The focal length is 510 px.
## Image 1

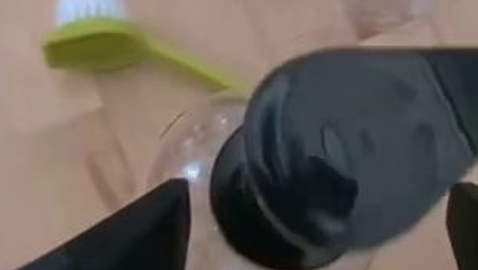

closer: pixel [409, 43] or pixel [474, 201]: Pixel [474, 201].
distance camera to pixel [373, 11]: 28.9 centimetres.
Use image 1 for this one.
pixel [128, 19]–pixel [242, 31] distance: 6.4 centimetres.
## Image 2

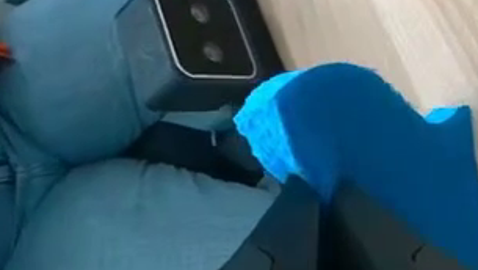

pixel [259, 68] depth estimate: 21.6 centimetres.
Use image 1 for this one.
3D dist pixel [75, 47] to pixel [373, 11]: 16.5 centimetres.
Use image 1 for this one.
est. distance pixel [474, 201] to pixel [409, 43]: 21.6 centimetres.
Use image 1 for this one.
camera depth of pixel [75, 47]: 24.7 centimetres.
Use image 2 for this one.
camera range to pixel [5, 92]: 62.2 centimetres.
